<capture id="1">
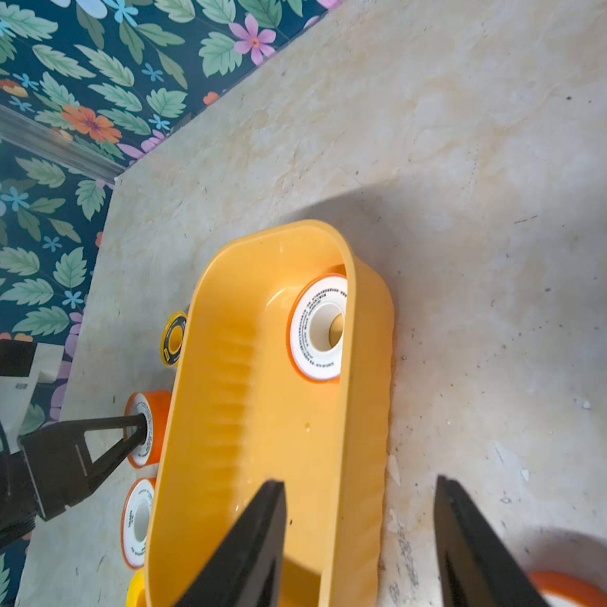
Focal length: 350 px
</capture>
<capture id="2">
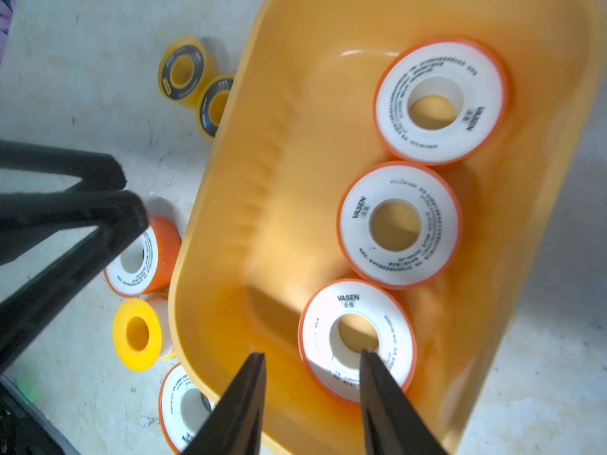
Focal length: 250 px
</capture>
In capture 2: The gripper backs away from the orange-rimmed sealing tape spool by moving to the right.
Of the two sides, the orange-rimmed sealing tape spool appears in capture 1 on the left.
